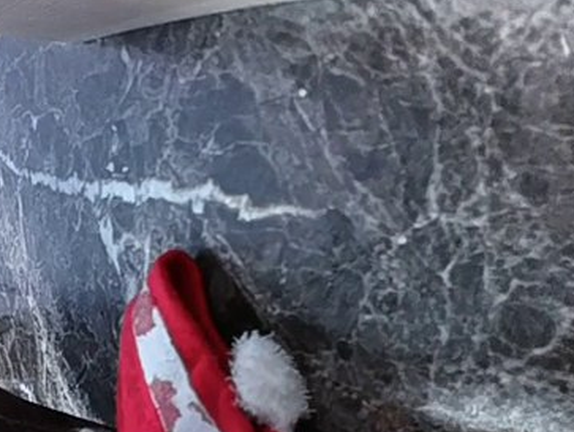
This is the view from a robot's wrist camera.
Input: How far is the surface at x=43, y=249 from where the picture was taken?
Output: 0.212 m
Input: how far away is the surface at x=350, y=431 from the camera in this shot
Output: 0.088 m
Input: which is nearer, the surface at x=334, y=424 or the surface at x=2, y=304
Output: The surface at x=334, y=424
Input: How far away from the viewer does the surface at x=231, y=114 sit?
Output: 0.112 m
